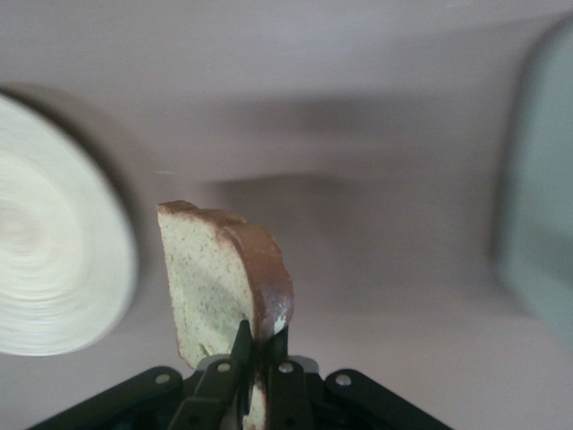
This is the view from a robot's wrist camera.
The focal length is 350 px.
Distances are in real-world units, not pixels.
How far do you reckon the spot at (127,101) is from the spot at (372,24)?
22.5 centimetres.

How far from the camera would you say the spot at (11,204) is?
35.2 centimetres.

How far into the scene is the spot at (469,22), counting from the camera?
26.9 centimetres.

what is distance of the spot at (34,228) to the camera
35.9 centimetres.

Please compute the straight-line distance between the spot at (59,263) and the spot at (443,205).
40.4 centimetres.

